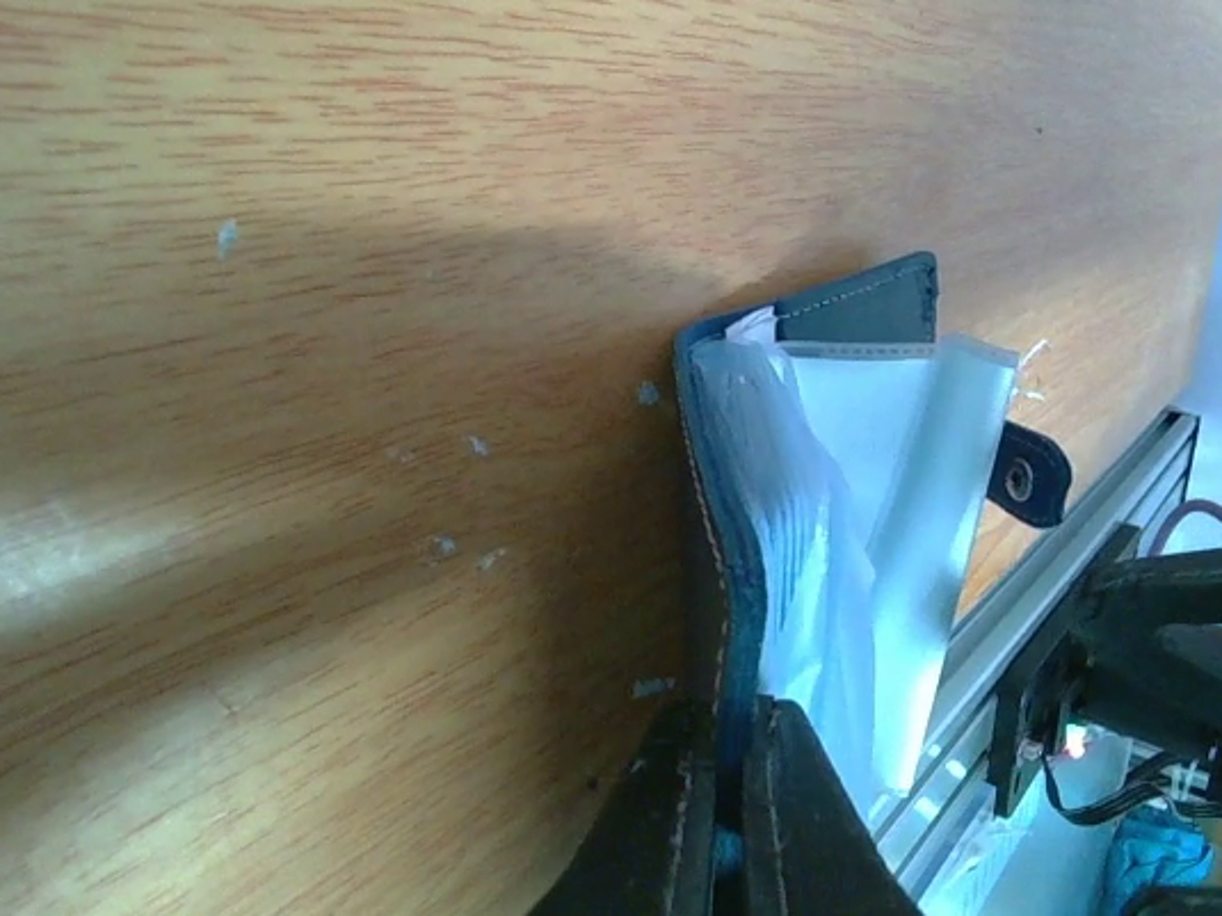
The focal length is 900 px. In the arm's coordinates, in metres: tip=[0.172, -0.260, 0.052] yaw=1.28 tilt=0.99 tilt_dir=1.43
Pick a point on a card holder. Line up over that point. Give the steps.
Card holder: at (875, 314)
Going straight down, the gripper lands at: (452, 625)
Error right in the image ≈ 0.103 m
Error up in the image ≈ 0.027 m
Image right, in the arm's axes = (cos(yaw), sin(yaw)) = (cos(1.28), sin(1.28)) = (0.287, 0.958)
Image up, in the arm's axes = (-sin(yaw), cos(yaw)) = (-0.958, 0.287)
Move = error right × image right + error up × image up = 0.103 × (0.287, 0.958) + 0.027 × (-0.958, 0.287) = (0.004, 0.106) m
New position = tip + move = (0.172, -0.260) + (0.004, 0.106) = (0.176, -0.154) m
Distance to move = √(0.004² + 0.106²) = 0.106 m
Lined up already (within 0.02 m)? 0.106 ≥ 0.02, so no
